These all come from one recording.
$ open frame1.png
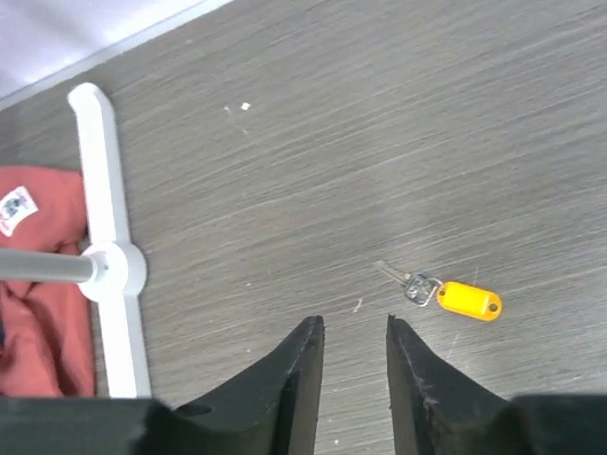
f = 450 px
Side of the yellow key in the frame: right.
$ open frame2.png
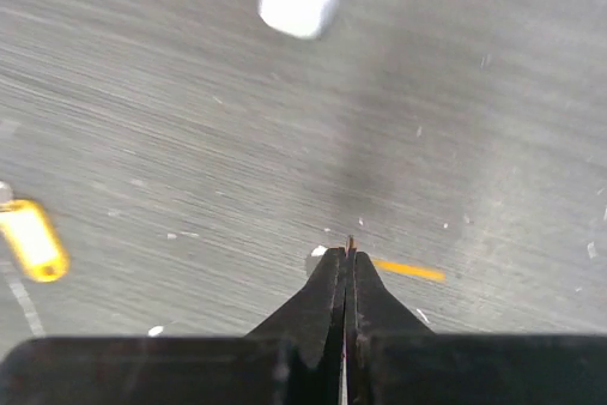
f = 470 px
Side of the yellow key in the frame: left.
